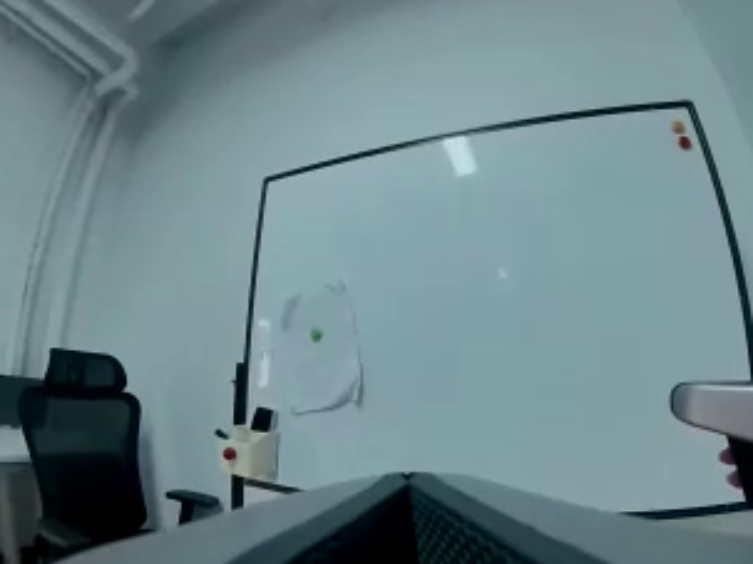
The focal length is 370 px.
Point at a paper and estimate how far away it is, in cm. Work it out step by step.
Position in the image: (321, 363)
Edges: (309, 295), (326, 410)
Apparent size = sqrt((326 - 309)^2 + (410 - 295)^2) = 116 px
Real size: about 29.3 cm
Distance from the camera = focal length * real size / apparent size = 370 * 29.3 / 116 = 93.5 cm
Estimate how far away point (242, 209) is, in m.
1.560
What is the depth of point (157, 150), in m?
1.973
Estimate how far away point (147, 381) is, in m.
1.537
